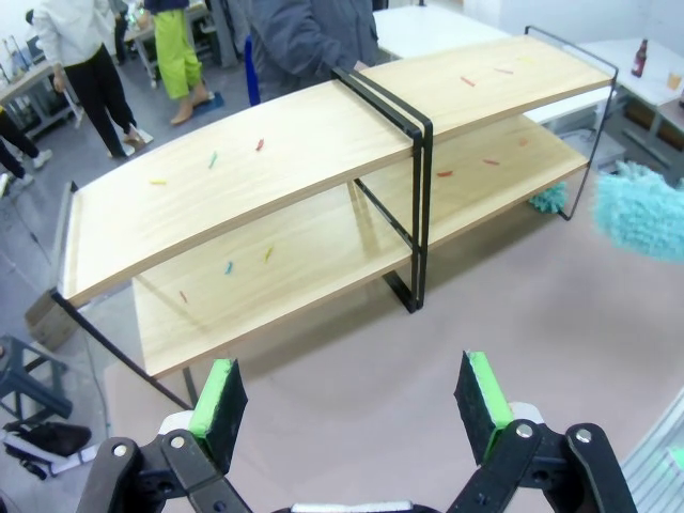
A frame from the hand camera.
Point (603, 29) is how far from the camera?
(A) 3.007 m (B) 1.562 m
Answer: B
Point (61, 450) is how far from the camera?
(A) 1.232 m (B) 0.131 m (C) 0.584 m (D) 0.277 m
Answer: A
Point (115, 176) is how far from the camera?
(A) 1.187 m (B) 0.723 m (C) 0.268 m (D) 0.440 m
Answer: D
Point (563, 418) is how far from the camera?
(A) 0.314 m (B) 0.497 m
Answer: B
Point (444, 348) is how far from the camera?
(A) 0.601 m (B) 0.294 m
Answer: A
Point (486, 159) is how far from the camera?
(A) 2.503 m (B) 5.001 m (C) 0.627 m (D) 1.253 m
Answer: C
